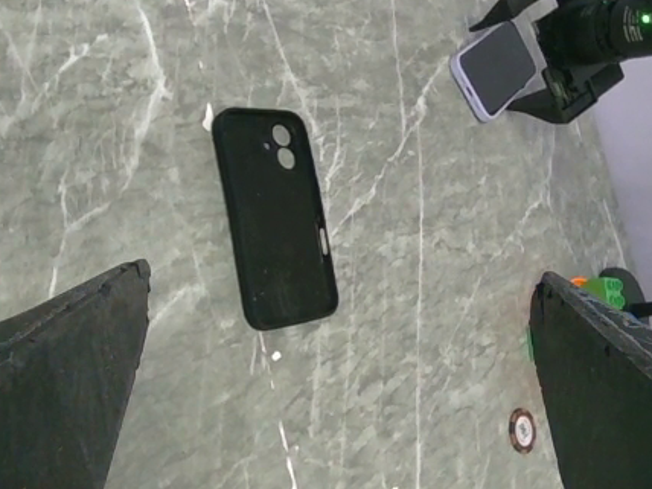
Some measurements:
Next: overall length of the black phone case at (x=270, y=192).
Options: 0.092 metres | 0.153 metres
0.153 metres

